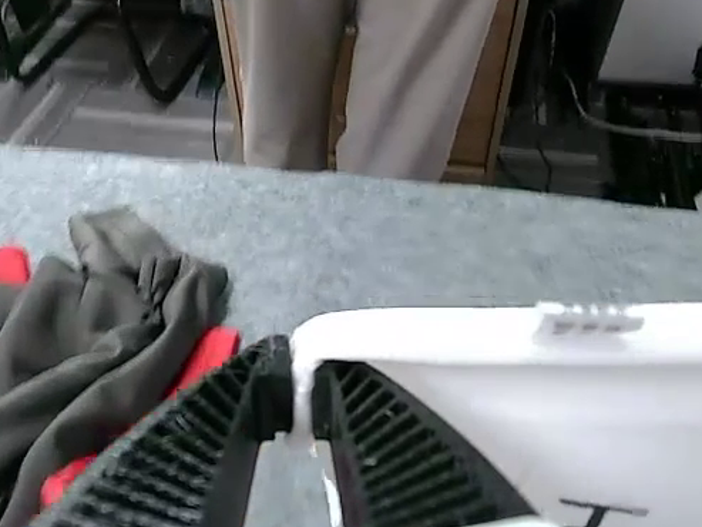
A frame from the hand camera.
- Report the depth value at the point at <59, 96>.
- 65.7 inches
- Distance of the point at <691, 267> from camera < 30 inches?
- yes
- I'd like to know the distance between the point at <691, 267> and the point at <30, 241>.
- 18.0 inches
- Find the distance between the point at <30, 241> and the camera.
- 18.7 inches
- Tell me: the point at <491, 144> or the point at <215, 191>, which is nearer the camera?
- the point at <215, 191>
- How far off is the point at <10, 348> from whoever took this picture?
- 14.3 inches
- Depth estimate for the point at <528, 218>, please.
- 18.3 inches
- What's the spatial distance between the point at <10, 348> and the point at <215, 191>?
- 8.2 inches
